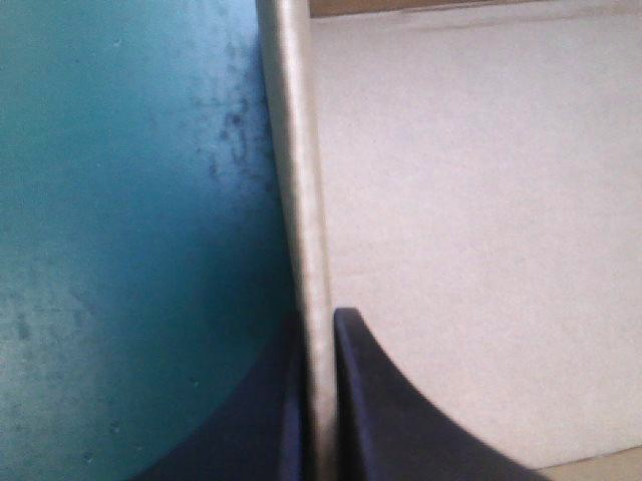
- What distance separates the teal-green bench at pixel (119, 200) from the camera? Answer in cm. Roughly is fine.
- 15 centimeters
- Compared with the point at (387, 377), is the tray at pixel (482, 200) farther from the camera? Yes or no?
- Yes
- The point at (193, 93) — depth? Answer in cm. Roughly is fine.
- 15 centimeters
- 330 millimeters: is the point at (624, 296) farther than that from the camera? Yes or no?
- No
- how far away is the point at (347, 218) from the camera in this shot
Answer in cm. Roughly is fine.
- 16 centimeters
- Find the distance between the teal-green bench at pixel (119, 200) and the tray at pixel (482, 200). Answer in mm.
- 117 millimeters
